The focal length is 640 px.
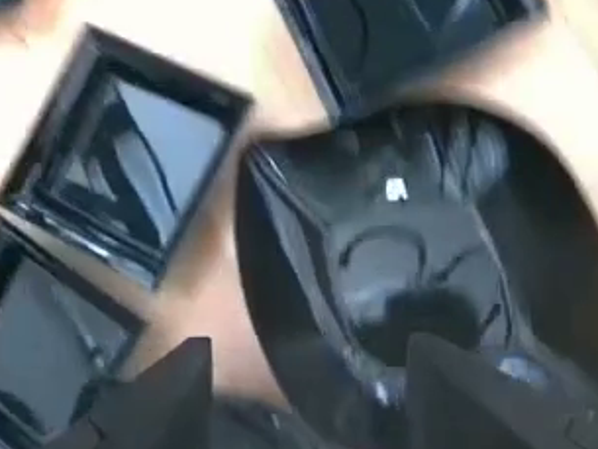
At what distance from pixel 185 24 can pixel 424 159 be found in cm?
9.4

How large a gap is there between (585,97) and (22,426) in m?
0.188

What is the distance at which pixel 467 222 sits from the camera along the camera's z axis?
0.524 feet

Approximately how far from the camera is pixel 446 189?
0.162 metres

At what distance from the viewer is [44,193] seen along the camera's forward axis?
0.195 meters

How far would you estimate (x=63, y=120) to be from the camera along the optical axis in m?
0.196

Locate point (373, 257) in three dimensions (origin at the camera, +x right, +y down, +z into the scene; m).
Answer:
(0.018, 0.008, 0.161)

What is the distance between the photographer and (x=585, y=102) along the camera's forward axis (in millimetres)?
179

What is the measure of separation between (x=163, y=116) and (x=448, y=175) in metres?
0.086

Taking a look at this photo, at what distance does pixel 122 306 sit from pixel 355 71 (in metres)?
0.096

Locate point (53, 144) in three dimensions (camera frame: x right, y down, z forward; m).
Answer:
(-0.077, -0.025, 0.196)

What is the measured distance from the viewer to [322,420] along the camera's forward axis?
15.2 cm

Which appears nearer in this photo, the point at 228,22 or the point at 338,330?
the point at 338,330

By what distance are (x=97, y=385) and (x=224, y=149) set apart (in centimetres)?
7.9

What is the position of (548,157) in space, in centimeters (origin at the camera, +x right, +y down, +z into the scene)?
(5.9, -1.6, 15.8)

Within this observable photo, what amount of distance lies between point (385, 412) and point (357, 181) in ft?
0.188

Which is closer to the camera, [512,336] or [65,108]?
[512,336]

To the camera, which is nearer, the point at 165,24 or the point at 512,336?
the point at 512,336

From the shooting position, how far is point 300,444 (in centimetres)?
15.8

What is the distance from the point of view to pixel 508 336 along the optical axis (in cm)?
15.2

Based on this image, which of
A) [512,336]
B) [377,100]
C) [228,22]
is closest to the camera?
[512,336]

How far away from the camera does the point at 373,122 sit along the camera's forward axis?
168 millimetres

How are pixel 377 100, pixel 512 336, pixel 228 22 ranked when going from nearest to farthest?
1. pixel 512 336
2. pixel 377 100
3. pixel 228 22
